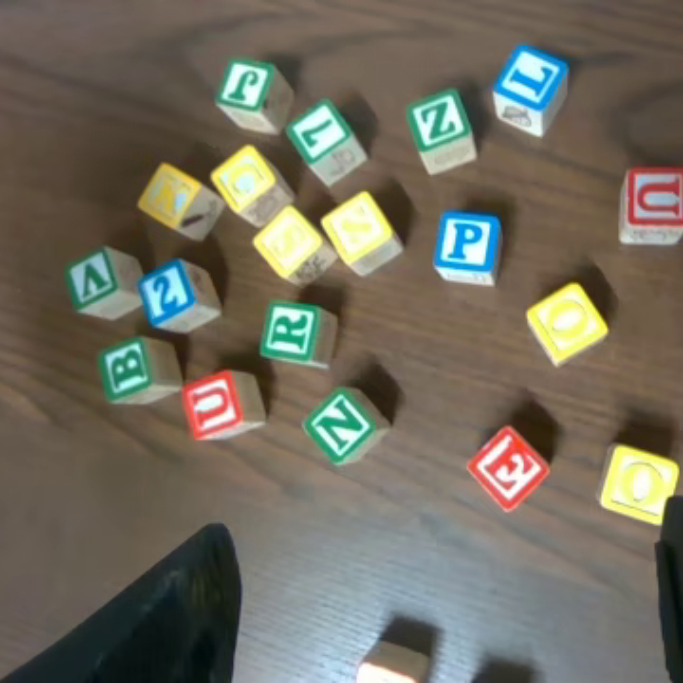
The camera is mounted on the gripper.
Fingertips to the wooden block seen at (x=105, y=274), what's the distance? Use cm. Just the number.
32
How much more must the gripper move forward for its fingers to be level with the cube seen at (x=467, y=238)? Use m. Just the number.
0.24
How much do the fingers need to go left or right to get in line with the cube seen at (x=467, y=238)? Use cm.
2 right
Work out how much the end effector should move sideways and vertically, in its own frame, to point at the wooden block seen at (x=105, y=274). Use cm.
19 left, then 4 down
